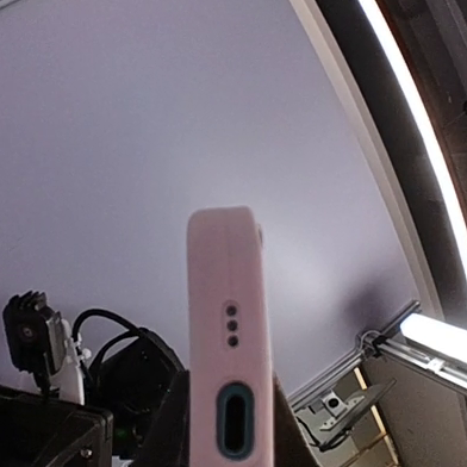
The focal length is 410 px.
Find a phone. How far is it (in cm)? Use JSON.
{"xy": [230, 352], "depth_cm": 5.7}
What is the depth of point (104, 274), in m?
0.712
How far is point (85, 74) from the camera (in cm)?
70.6
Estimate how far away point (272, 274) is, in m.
0.823
